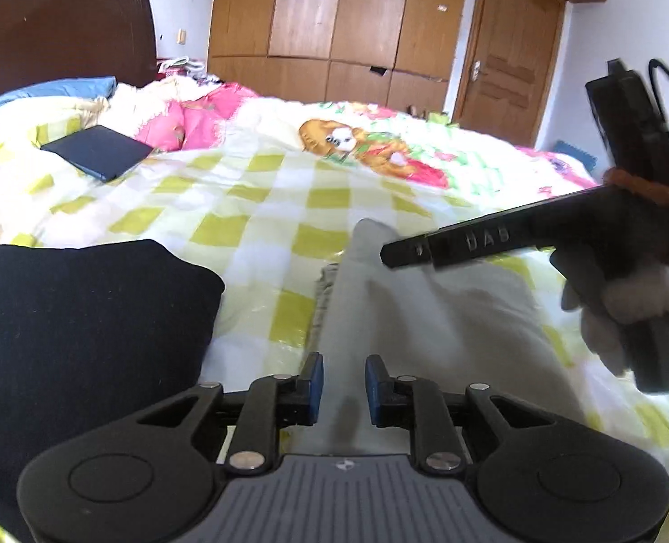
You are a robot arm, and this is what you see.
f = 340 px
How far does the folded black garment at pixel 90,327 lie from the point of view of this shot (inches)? About 6.7 inches
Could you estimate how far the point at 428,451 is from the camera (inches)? About 2.3 inches
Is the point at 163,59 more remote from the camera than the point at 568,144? Nope
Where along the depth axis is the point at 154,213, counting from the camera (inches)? About 14.0 inches
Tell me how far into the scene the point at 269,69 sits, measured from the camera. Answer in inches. About 74.8 inches
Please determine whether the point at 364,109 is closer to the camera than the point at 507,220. Nope
